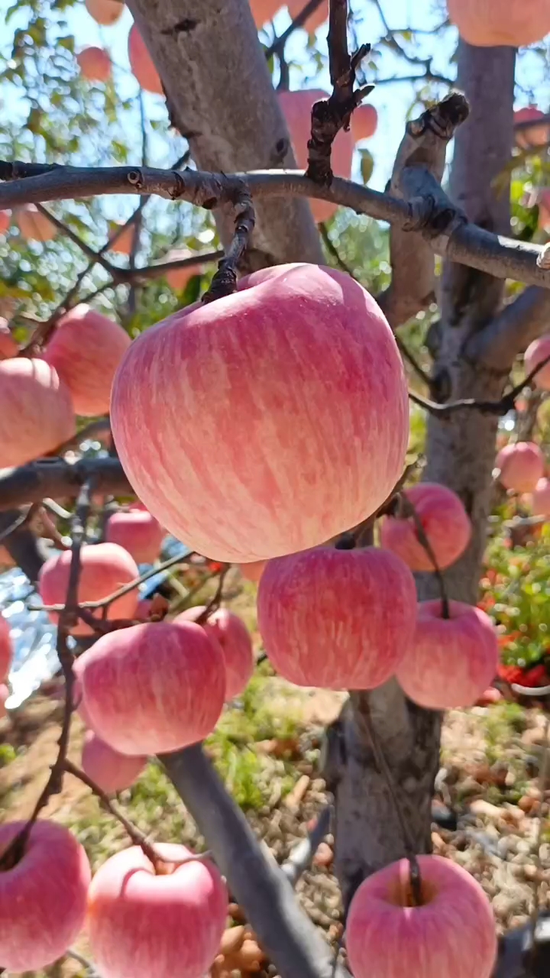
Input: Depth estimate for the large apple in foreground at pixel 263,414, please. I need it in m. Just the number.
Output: 0.272
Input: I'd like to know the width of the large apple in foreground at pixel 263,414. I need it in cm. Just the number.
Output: 9.0
